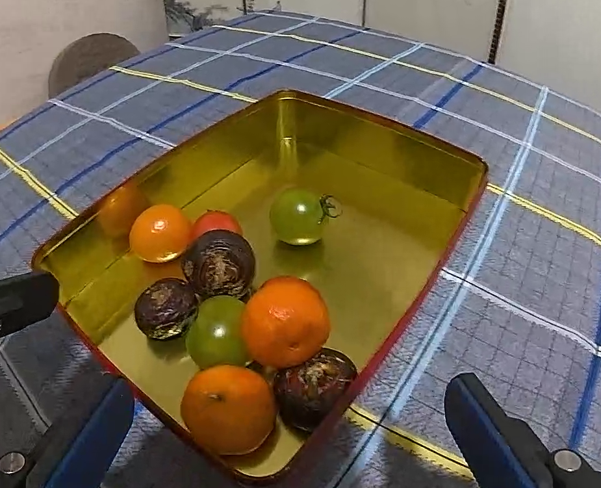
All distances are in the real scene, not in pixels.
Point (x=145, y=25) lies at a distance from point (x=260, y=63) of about 1.481 m.
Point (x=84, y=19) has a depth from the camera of 1.304 m.
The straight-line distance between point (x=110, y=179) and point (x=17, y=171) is 0.133 m.
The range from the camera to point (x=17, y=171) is 0.330 m.
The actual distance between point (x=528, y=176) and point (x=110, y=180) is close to 0.365 m.
